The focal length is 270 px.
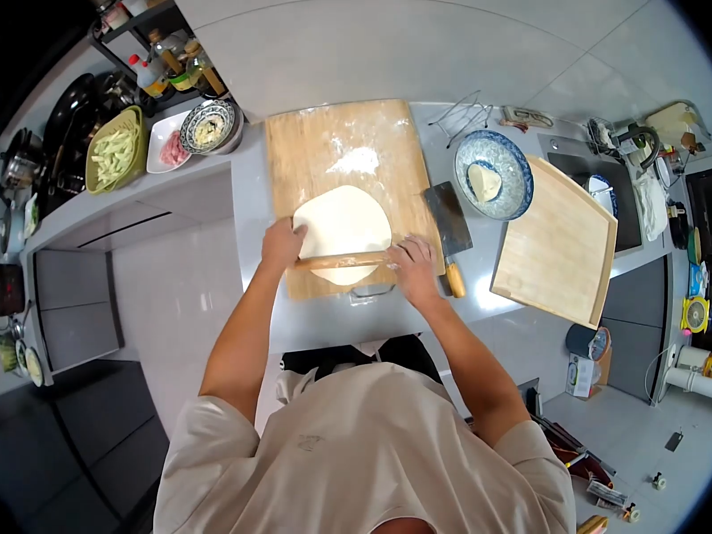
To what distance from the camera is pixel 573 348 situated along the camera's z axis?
1407 millimetres

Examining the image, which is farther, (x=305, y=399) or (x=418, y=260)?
(x=418, y=260)

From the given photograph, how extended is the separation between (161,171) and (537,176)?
101.9cm

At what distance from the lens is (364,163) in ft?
1.957

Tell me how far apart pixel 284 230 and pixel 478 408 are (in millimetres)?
479

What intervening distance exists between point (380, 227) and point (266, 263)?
0.267m

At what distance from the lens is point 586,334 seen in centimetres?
124.8

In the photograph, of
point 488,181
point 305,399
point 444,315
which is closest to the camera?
point 305,399

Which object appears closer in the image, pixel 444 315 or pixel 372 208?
pixel 444 315

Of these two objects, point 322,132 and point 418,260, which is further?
point 322,132

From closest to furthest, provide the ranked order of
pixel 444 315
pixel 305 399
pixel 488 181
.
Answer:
pixel 305 399 < pixel 444 315 < pixel 488 181

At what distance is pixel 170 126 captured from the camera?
0.550m

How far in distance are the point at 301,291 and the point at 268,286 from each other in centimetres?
15.5

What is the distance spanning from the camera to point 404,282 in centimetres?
54.7

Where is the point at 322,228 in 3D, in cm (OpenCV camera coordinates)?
(-7.4, -8.4, 59.0)

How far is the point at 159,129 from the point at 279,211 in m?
0.453

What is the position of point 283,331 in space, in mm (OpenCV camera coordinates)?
(-167, 148, 603)

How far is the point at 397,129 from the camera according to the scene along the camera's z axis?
0.596 metres

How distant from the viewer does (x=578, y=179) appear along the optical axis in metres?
0.784

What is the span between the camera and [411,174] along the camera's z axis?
1.976 ft

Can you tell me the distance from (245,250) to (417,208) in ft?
1.337

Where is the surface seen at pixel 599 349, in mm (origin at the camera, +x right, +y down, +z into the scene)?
(1621, 537, 1204)

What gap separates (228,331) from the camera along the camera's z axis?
37.9 cm
